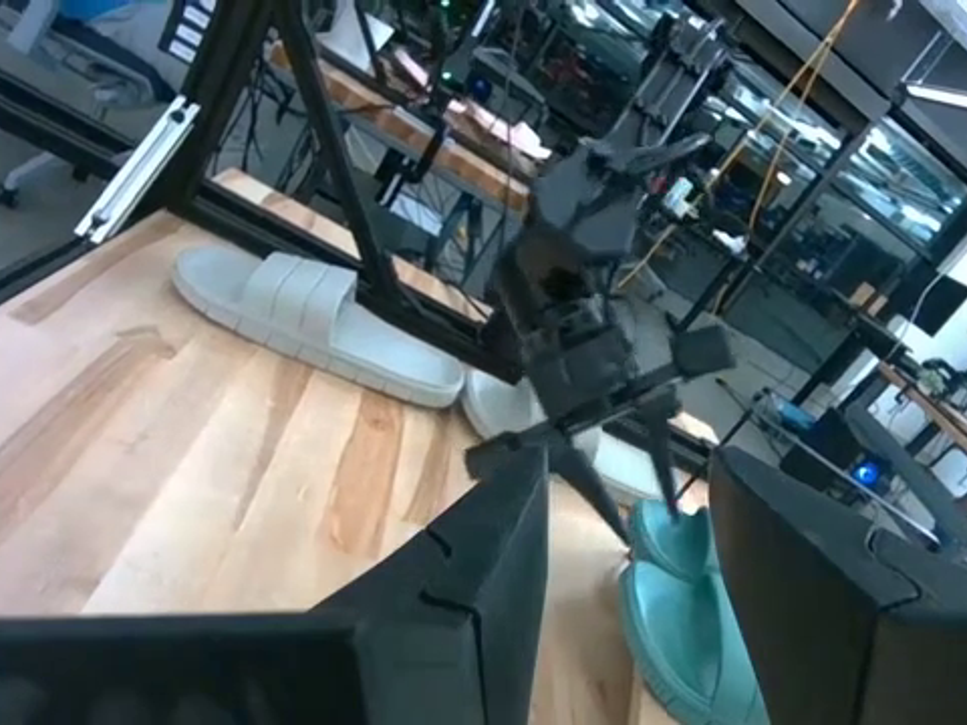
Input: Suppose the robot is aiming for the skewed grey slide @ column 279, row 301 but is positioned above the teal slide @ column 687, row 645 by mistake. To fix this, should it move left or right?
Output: left
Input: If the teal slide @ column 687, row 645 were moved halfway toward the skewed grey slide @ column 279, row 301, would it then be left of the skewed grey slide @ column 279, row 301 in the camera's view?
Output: no
